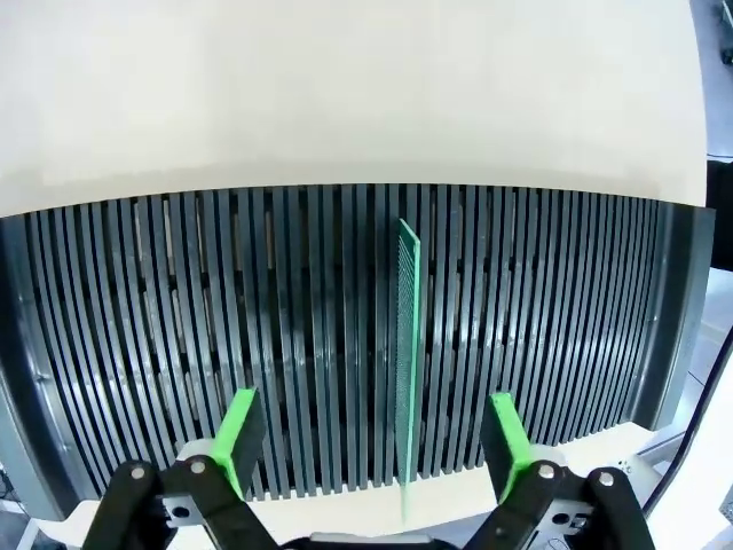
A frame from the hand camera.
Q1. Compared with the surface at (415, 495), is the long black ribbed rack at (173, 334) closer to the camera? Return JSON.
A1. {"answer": true}

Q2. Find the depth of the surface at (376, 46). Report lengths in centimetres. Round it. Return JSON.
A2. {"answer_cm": 19}

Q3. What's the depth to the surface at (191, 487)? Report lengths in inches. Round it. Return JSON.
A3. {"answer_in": 3}

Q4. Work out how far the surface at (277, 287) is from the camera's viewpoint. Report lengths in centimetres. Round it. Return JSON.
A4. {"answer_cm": 19}

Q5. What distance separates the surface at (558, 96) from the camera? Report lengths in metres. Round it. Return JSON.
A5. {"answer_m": 0.22}

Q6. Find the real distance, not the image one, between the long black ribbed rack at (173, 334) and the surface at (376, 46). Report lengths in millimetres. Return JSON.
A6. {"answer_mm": 181}

